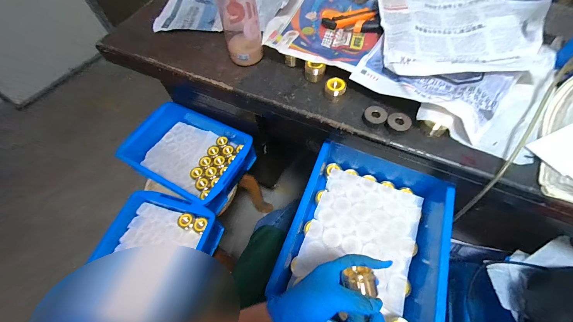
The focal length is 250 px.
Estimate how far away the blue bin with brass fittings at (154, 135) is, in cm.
75.9
